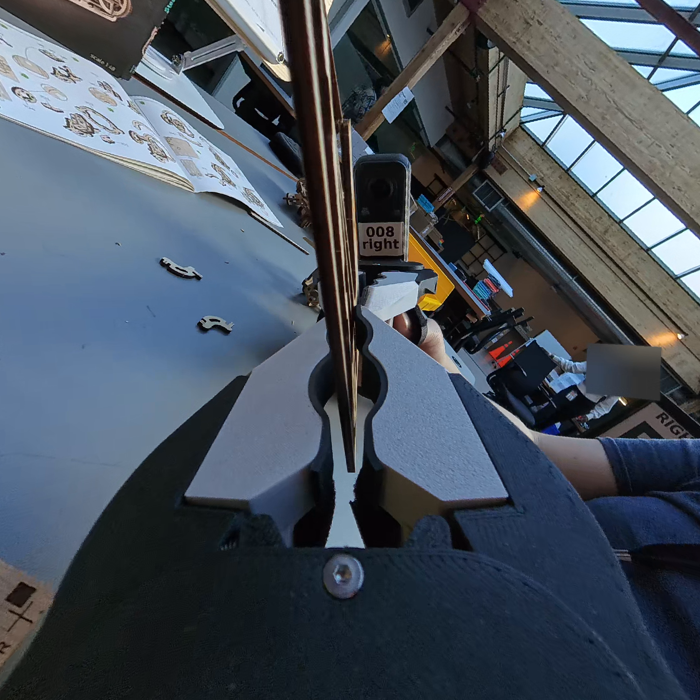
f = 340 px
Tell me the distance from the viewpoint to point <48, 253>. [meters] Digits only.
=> 0.165
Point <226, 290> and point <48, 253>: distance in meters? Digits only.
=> 0.108
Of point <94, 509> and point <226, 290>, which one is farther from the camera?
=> point <226, 290>
